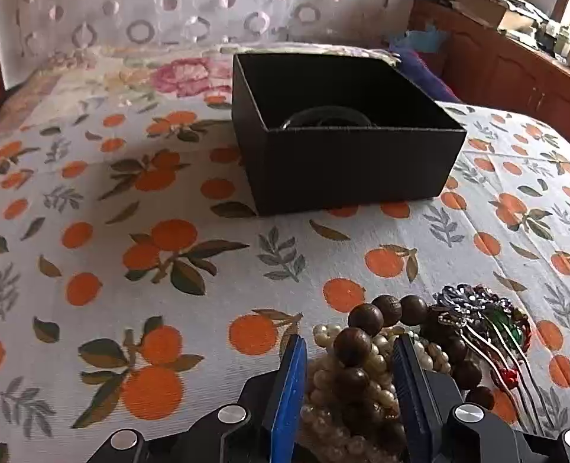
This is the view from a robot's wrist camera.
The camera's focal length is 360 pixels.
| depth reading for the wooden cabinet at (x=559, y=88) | 1063 mm |
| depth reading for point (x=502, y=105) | 1388 mm |
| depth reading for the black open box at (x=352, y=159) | 196 mm |
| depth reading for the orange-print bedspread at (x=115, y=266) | 181 mm |
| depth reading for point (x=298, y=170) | 193 mm |
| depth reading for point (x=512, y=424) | 127 mm |
